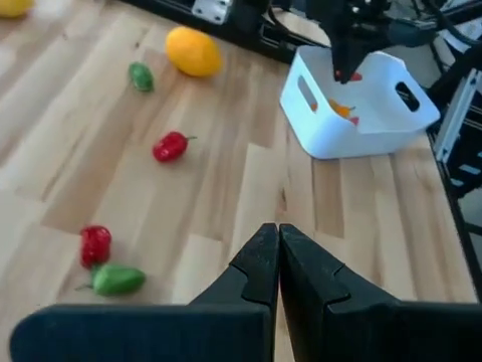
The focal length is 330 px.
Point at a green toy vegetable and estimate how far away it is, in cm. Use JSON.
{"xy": [141, 74], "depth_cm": 39.7}
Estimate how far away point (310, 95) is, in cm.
41.0
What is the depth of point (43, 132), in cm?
32.8
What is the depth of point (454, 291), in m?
0.389
